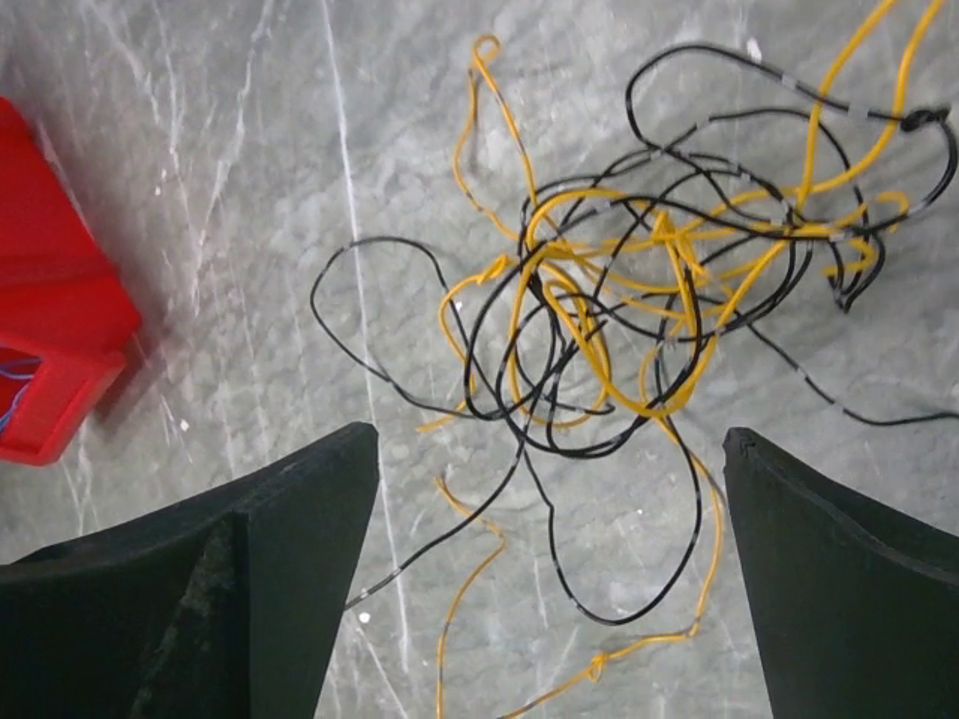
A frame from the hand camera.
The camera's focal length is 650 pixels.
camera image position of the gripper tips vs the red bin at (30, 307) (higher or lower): lower
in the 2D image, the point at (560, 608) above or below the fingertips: below
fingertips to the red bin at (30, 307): 0.287 m
